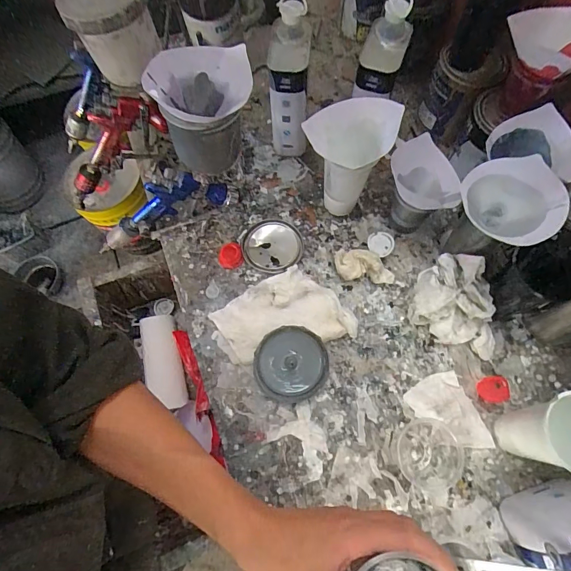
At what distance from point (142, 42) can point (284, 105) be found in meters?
0.224

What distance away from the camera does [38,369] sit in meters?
0.292

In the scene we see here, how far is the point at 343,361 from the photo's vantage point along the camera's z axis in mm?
567

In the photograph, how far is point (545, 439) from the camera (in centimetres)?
43.2

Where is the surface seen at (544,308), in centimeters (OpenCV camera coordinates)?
(37.4, 3.4, 55.4)

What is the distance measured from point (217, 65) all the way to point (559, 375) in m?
0.631

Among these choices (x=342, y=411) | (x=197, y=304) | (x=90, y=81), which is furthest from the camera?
(x=90, y=81)

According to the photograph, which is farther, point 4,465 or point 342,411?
point 342,411

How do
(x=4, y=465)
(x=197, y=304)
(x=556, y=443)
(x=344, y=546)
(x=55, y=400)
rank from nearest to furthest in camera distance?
(x=4, y=465)
(x=344, y=546)
(x=55, y=400)
(x=556, y=443)
(x=197, y=304)

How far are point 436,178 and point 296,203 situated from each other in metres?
0.236

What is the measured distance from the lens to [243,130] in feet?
2.495

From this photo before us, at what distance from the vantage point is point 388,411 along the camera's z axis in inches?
21.23

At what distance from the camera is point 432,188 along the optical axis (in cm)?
63.0

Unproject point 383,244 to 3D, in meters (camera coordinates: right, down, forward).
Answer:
(0.160, -0.066, 0.625)

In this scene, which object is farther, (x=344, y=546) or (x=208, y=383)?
(x=208, y=383)

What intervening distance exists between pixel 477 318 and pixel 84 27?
2.035ft

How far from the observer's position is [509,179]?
1.607ft

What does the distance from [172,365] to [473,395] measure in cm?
56.0

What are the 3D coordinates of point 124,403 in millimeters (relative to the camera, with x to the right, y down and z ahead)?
(-136, 100, 323)

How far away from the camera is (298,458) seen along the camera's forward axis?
0.525m

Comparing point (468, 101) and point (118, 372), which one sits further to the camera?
point (468, 101)

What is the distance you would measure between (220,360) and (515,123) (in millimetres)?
538

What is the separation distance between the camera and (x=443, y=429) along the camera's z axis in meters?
0.522
